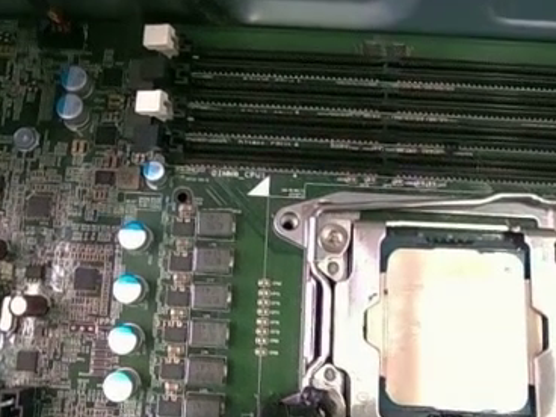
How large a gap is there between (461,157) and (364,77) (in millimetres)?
38

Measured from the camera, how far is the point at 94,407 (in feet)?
0.55

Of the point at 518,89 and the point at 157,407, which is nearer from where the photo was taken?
the point at 157,407

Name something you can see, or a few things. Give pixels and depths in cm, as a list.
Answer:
- green board (71, 324): 17.2 cm
- cpu (452, 327): 16.8 cm

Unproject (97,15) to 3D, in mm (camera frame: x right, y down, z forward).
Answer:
(-58, -62, 190)

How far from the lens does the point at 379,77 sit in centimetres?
18.7

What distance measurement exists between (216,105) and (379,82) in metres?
0.05

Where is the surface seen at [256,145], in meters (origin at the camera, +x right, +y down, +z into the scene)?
(-0.007, -0.019, 0.182)

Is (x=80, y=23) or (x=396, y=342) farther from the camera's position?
(x=80, y=23)

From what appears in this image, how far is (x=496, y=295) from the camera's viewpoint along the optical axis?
17.0 centimetres

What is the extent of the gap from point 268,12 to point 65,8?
0.210ft

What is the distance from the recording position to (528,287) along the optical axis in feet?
0.57

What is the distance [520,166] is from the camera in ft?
0.60

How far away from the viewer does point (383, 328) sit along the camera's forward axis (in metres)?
0.17

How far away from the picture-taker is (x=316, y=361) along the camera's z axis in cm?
16.7

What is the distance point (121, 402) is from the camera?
0.552ft

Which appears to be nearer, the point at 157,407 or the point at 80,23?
the point at 157,407

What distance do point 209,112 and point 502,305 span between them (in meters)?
0.10
